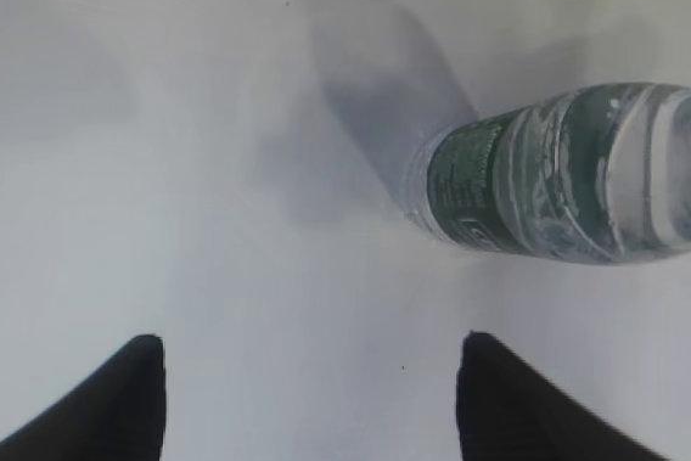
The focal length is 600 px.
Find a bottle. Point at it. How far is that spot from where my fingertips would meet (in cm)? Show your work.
Where the fingertips would meet: at (313, 377), depth: about 12.0 cm
Bottle: at (576, 178), depth: about 17.4 cm
Ahead = object depth - fingertip depth = 17.4 - 12.0 = 5.4 cm
Right of the fingertips: about 7.7 cm
Down from the fingertips: about -4.4 cm
Straight-line distance = sqrt(ahead^2 + right^2 + down^2) = sqrt(5.4^2 + 7.7^2 + (-4.4)^2) = 10.4 cm
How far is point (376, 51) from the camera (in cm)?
27.6
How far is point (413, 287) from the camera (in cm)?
28.2
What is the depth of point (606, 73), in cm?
30.4
